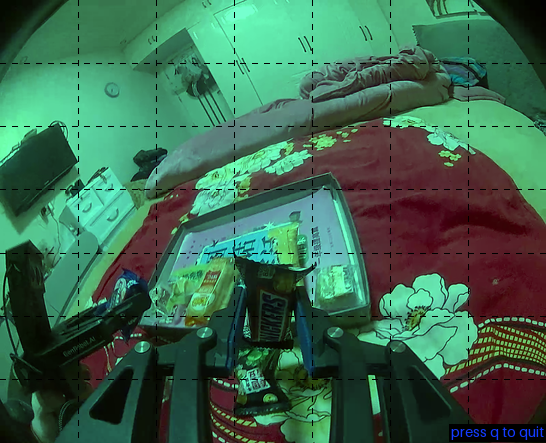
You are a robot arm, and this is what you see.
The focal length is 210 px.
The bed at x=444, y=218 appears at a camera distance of 7.4 in.
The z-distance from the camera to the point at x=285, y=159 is 18.6 in.
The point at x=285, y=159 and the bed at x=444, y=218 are 14.6 in apart.
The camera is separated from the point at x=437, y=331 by 4.4 in.
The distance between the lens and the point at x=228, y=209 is 14.8 in.
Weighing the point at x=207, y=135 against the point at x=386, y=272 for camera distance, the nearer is the point at x=386, y=272.
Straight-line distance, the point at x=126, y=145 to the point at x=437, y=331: 108.2 in.
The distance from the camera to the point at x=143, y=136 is 81.9 in.
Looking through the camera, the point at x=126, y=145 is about 72.1 in away.
